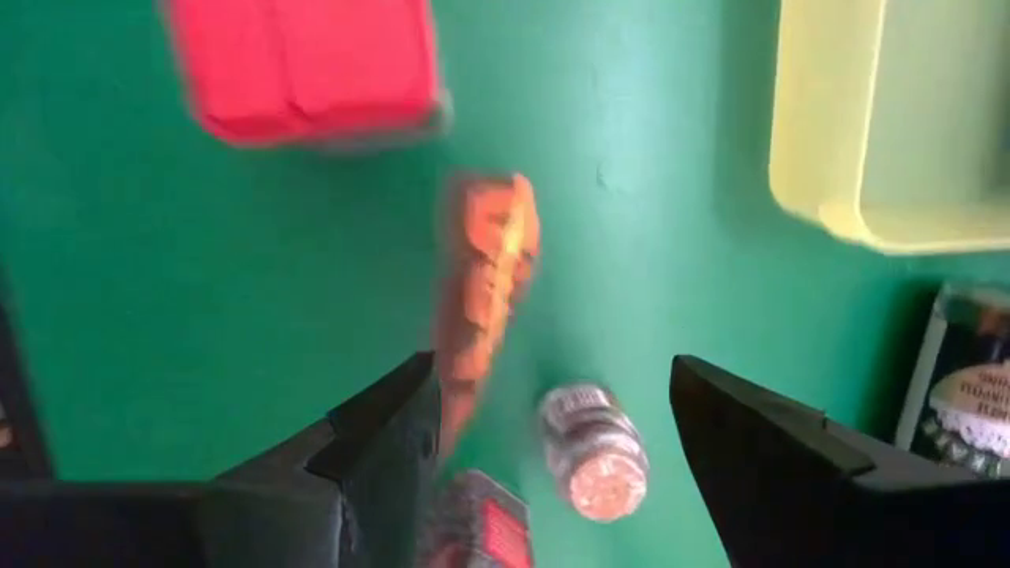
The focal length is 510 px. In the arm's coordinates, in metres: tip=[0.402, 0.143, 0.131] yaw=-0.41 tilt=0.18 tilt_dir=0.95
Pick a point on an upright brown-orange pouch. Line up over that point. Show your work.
Upright brown-orange pouch: at (480, 300)
Spot straight below the gripper: (523, 274)
Gap right in the image ≈ -0.017 m
Gap up in the image ≈ 0.010 m (as if seen from straight overhead; perspective puts the point's pixel below the landing spot)
Image right, in the arm's axes = (cos(yaw), sin(yaw)) = (cos(-0.41), sin(-0.41)) = (0.917, -0.399)
Image up, in the arm's axes = (-sin(yaw), cos(yaw)) = (0.399, 0.917)
Move = gap right × image right + gap up × image up = -0.017 × (0.917, -0.399) + 0.010 × (0.399, 0.917) = (-0.012, 0.016) m
New position = tip + move = (0.402, 0.143) + (-0.012, 0.016) = (0.390, 0.159) m
Length of the move = √((-0.012)² + 0.016²) = 0.02000 m
Lined up before the move (within 0.02 m)? 0.02000 ≥ 0.02, so no
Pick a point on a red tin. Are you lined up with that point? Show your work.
Red tin: at (480, 535)
Spot straight below the gripper: (523, 274)
Gap right in the image ≈ -0.021 m
Gap up in the image ≈ -0.108 m
Image right, in the arm's axes = (cos(yaw), sin(yaw)) = (cos(-0.41), sin(-0.41)) = (0.917, -0.399)
Image up, in the arm's axes = (-sin(yaw), cos(yaw)) = (0.399, 0.917)
Move = gap right × image right + gap up × image up = -0.021 × (0.917, -0.399) + (-0.108) × (0.399, 0.917) = (-0.062, -0.091) m
New position = tip + move = (0.402, 0.143) + (-0.062, -0.091) = (0.340, 0.052) m
Length of the move = √((-0.062)² + (-0.091)²) = 0.110 m
Lined up (within 0.02 m)? 0.110 ≥ 0.02, so no
